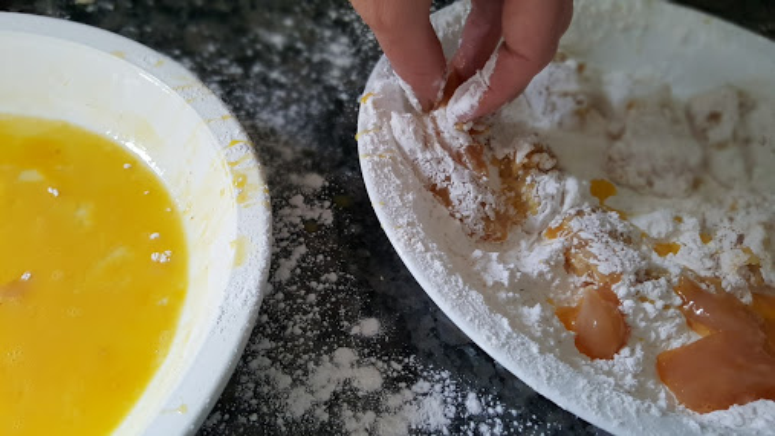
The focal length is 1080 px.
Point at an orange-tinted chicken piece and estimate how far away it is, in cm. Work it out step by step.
Location: (596, 323)
Opposite edges: (584, 289), (612, 357)
Apparent size = √((612 − 584)² + (357 − 289)²) = 74 px
True size ≈ 3.5 cm
Distance from the camera = focal length × true size / apparent size = 1080 × 3.5 / 74 = 51.1 cm
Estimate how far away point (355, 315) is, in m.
0.551
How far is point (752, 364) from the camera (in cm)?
50.9
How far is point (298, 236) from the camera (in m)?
0.577
